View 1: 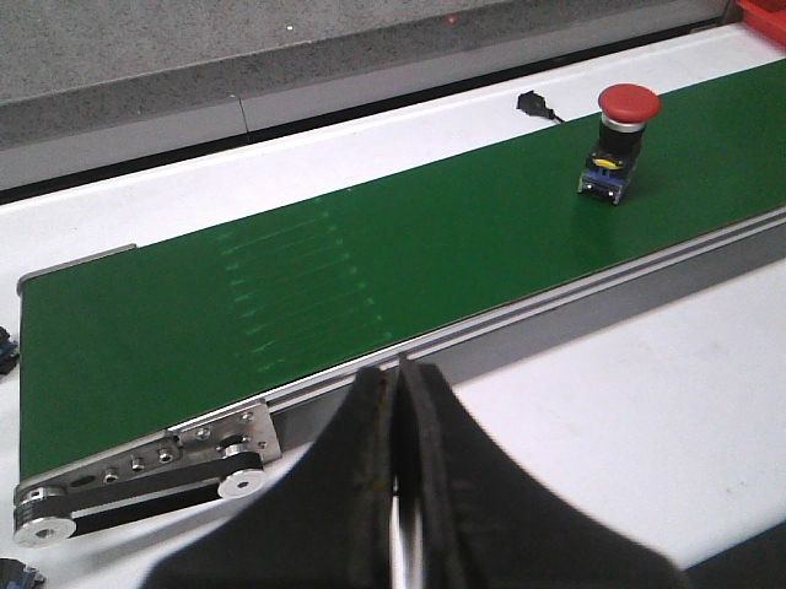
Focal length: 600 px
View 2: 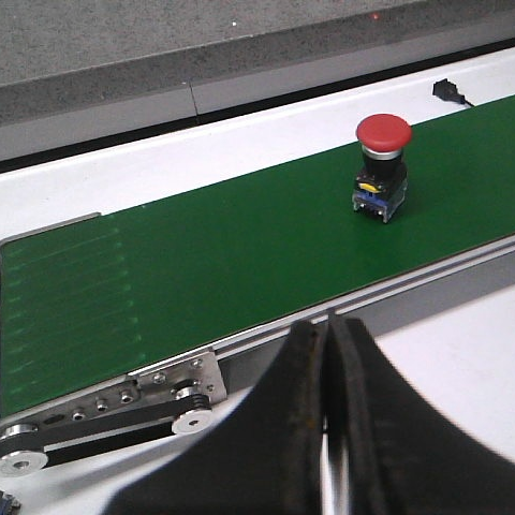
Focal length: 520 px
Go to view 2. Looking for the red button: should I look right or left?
Right.
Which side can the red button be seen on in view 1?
Right.
